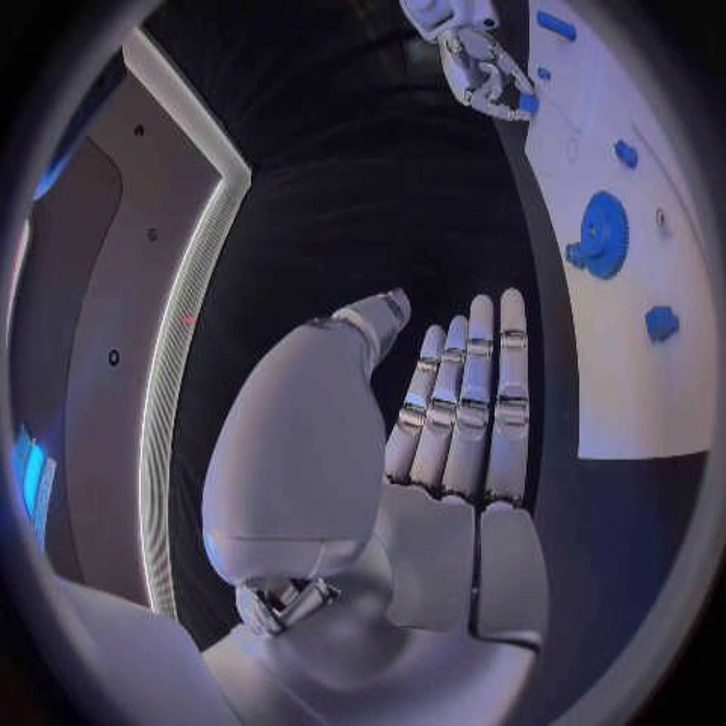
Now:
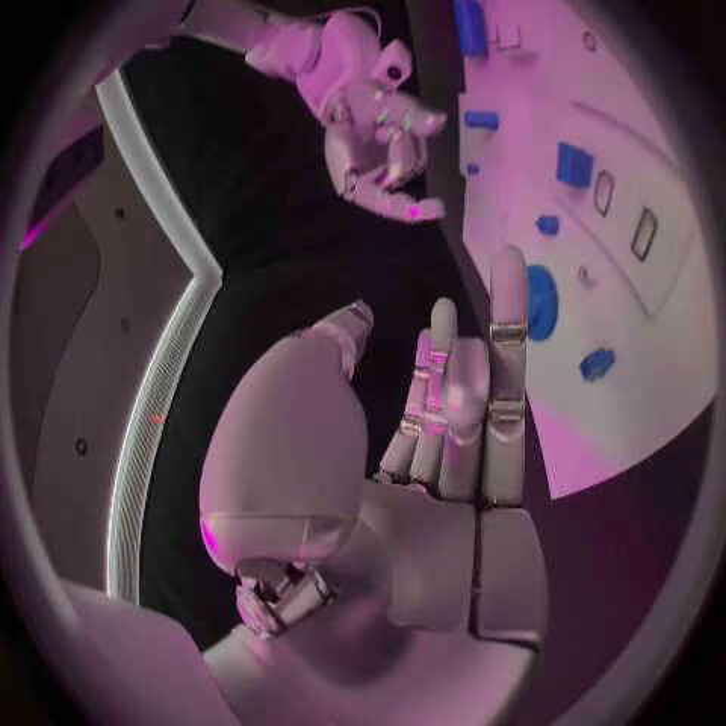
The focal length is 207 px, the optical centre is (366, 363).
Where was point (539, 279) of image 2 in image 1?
[610, 210]
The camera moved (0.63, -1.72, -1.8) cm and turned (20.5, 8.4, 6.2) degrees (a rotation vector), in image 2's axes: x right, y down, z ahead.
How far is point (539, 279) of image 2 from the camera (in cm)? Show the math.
Match in image 1: (610, 210)
Lens distortion: too large to triangulate
Estimated depth ≈ 14.4 cm
